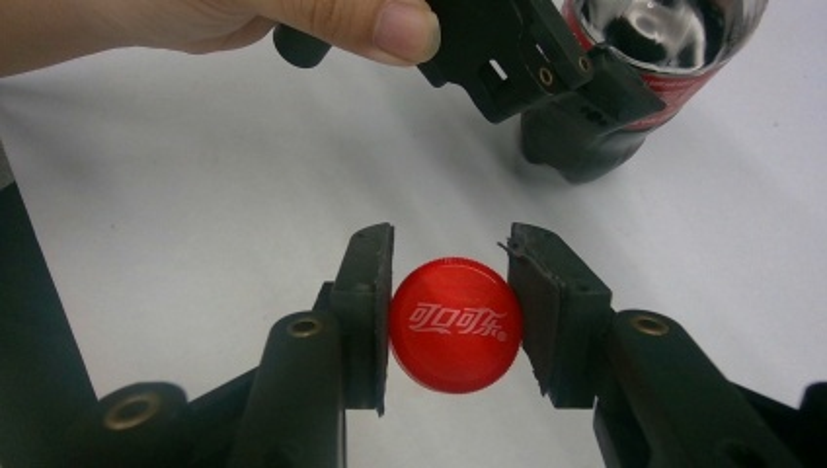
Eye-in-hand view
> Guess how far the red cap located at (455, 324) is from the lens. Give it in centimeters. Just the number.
7.8
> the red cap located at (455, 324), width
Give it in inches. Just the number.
1.0
